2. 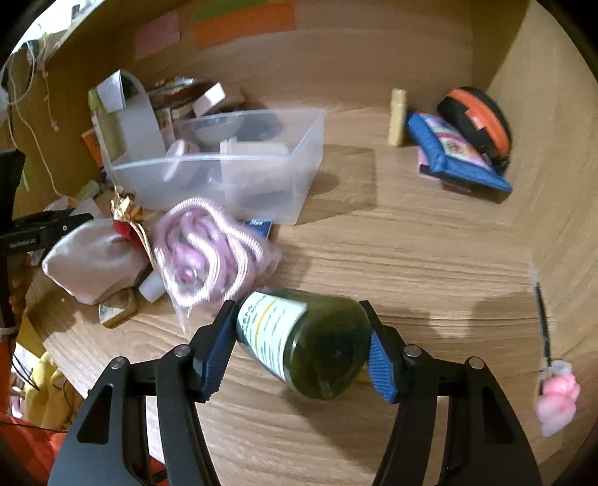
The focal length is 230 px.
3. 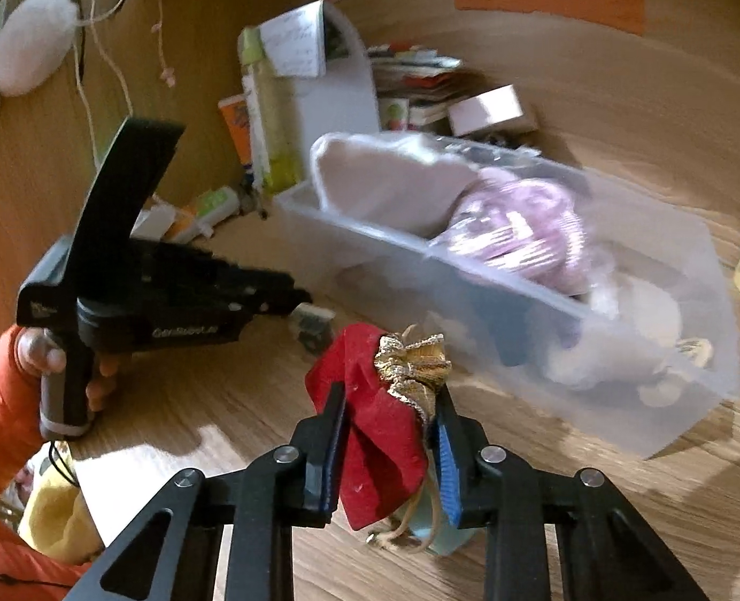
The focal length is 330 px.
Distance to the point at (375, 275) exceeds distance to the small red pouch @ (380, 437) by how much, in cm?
8.6 cm
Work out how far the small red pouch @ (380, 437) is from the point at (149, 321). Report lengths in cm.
10.6 cm
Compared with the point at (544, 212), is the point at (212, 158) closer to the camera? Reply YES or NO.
NO
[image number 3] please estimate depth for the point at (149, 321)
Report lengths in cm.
11.8 cm
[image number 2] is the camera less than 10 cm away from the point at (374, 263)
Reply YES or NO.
NO
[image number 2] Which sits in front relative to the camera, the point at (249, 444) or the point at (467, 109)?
the point at (249, 444)
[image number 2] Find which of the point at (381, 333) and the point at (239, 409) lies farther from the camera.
the point at (239, 409)
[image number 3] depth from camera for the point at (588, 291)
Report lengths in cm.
11.6 cm
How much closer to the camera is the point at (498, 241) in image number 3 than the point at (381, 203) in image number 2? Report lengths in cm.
10.8 cm
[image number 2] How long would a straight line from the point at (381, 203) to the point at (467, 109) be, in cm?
18.6 cm
